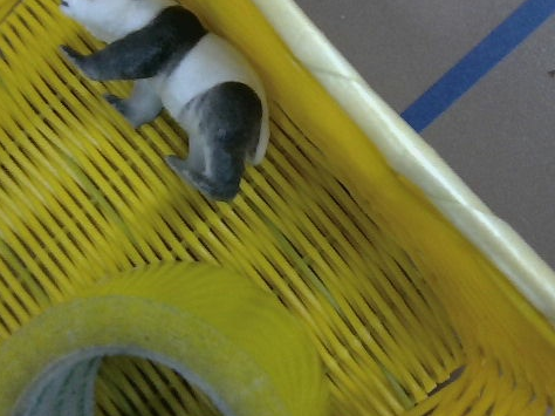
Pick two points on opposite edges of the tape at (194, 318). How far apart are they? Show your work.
Real span ≈ 10.1 cm
Opposite edges: (0, 346), (313, 346)
Apparent span = 313 − 0 = 313 px
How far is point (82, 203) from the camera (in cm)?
21.2
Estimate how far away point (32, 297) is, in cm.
21.7
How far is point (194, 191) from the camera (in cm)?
20.7
